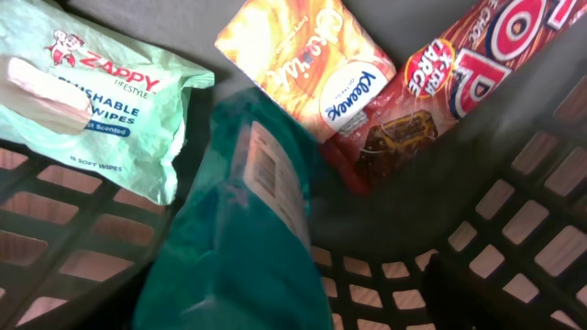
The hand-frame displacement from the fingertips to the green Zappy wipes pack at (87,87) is 9.1 centimetres to the left, 4.6 centimetres up and 6.1 centimetres forward.
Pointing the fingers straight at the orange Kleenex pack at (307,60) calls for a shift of 0.6 centimetres to the right and 5.5 centimetres up.
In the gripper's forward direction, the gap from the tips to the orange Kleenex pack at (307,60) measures 7.8 centimetres.
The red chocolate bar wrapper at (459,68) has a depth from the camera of 16.1 centimetres.
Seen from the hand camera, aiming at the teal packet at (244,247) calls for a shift up.
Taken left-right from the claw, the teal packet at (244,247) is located 1.0 centimetres to the left.
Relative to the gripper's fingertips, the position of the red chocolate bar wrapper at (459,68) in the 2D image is higher.
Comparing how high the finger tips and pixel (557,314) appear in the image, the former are higher.
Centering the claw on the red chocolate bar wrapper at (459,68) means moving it 8.9 centimetres to the right and 4.9 centimetres up.
